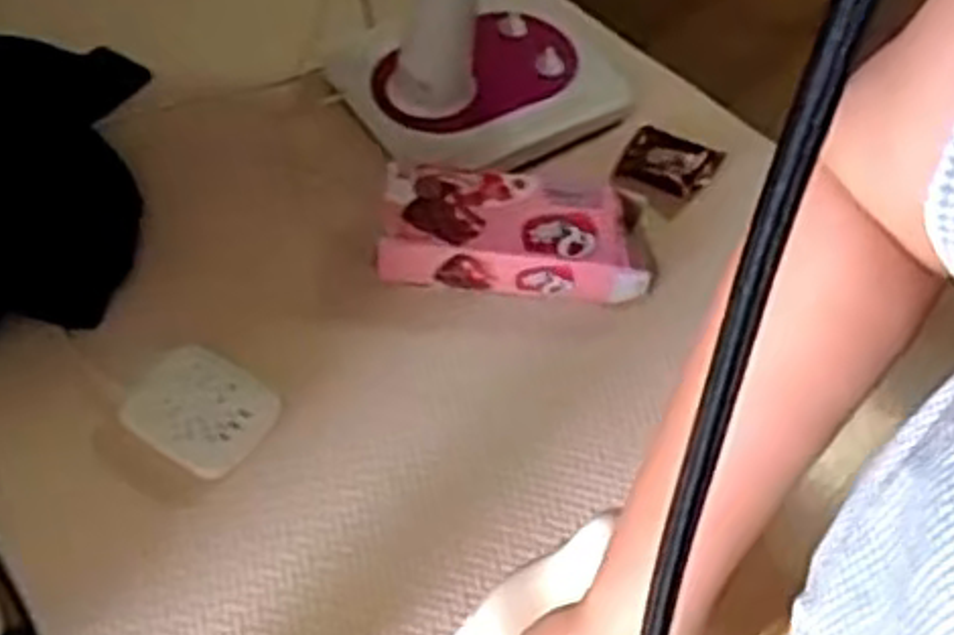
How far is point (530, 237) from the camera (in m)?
1.137
